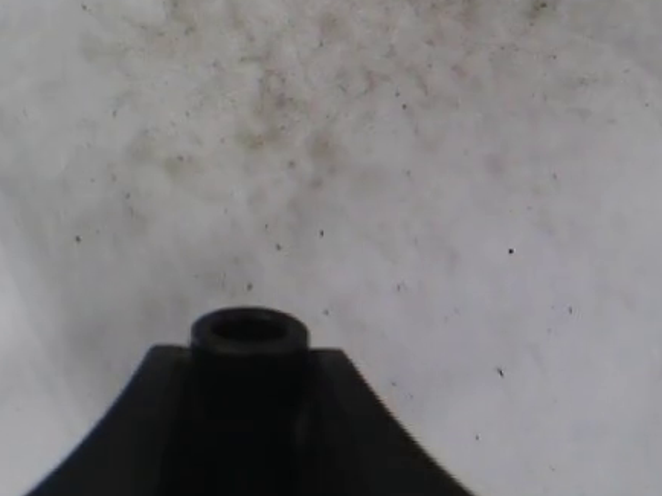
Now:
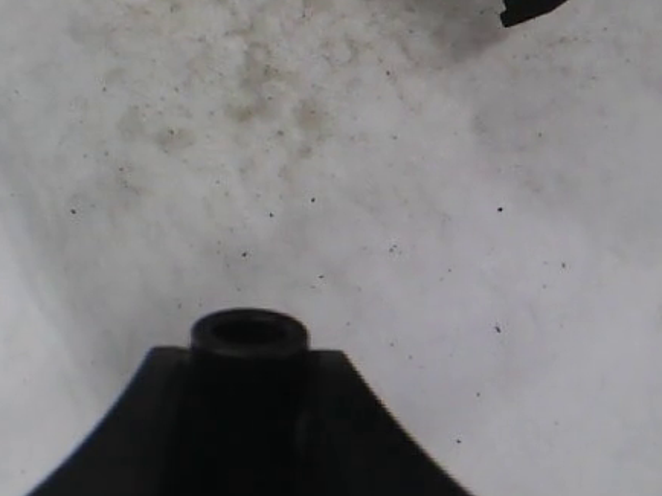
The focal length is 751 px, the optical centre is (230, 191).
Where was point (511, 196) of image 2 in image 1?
[521, 236]
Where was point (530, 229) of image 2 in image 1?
[540, 274]
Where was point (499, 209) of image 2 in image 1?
[509, 251]
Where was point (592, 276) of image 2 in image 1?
[601, 325]
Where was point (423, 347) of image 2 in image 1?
[426, 391]
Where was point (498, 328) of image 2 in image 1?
[502, 375]
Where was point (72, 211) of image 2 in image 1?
[76, 237]
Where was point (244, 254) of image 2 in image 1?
[249, 288]
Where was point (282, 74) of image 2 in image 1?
[297, 103]
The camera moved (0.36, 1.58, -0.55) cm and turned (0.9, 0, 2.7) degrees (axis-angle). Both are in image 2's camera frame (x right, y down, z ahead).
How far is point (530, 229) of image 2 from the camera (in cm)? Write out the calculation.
Match in image 1: (540, 274)
Lens distortion: small
With the camera's turn undone = (540, 274) rotated by (-0.9, 0, -2.7) degrees = (544, 271)
Shift in y = 271 - 229 = 42 px
Pixels from centre = 271 - 191 = 80 px
Depth = (focal length · move down - pixels from centre · move ahead) / shift = (751 · 1.58 - 80 · (-0.55)) / 42 = (1186.58 - (-44)) / 42 = 1230.58 / 42 = 29.3 cm
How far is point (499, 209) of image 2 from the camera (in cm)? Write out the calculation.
Match in image 1: (509, 251)
Lens distortion: small
With the camera's turn undone = (509, 251) rotated by (-0.9, 0, -2.7) degrees = (512, 250)
Shift in y = 250 - 209 = 41 px
Pixels from centre = 250 - 191 = 59 px
Depth = (focal length · move down - pixels from centre · move ahead) / shift = (751 · 1.58 - 59 · (-0.55)) / 41 = (1186.58 - (-32.45)) / 41 = 1219.03 / 41 = 29.7 cm
